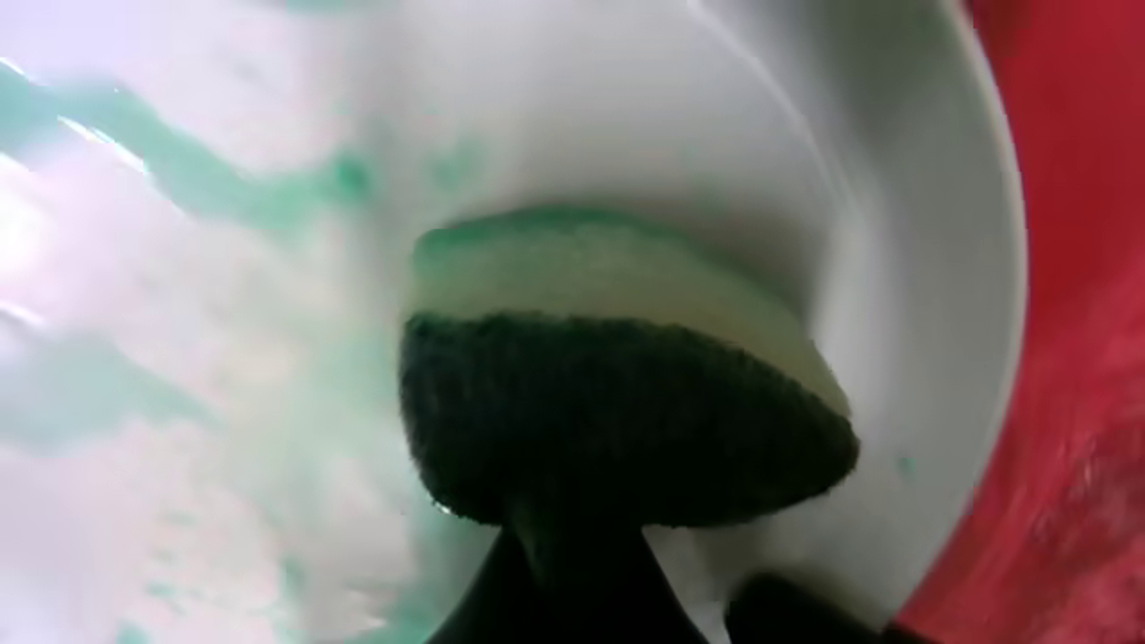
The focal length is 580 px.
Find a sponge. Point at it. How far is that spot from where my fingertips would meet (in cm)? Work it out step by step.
Where the fingertips would meet: at (568, 529), depth ~ 9.5 cm
Sponge: at (616, 387), depth ~ 7.3 cm
Ahead = object depth - fingertip depth = 7.3 - 9.5 = -2.2 cm
Right of the fingertips ~ 0.6 cm
Down from the fingertips ~ -2.6 cm
Distance = sqrt(ahead**2 + right**2 + down**2) = sqrt((-2.2)**2 + 0.6**2 + (-2.6)**2) = 3.5 cm
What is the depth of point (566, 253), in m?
0.079
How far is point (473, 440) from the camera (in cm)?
7.5
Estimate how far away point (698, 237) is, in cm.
8.9
